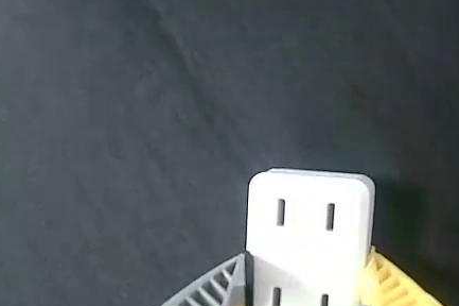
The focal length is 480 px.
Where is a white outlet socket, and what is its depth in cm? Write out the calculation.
Position in the image: (310, 227)
Opposite edges: (253, 275), (359, 283)
Apparent size = √((359 - 253)² + (283 - 275)²) = 106 px
True size ≈ 2.8 cm
Distance from the camera = focal length × true size / apparent size = 480 × 2.8 / 106 = 12.7 cm
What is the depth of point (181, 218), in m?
0.181
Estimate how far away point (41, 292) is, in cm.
20.9
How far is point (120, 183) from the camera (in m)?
0.188
